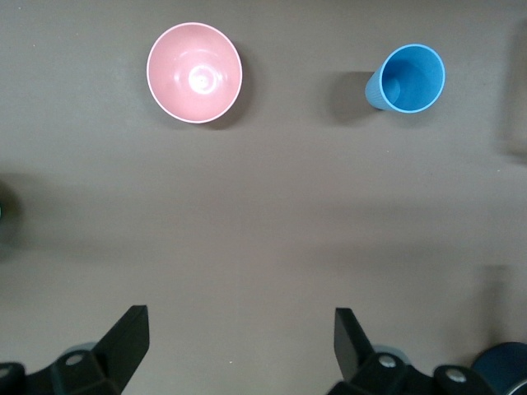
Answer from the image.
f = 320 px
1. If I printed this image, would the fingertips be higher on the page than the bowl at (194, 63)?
No.
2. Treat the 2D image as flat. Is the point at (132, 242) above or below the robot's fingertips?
The point at (132, 242) appears above the robot's fingertips in the 2D image.
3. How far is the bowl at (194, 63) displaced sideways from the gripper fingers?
94 millimetres to the left to line up with the bowl at (194, 63).
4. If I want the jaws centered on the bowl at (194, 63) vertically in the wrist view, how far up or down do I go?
Shift 227 millimetres up to line up.
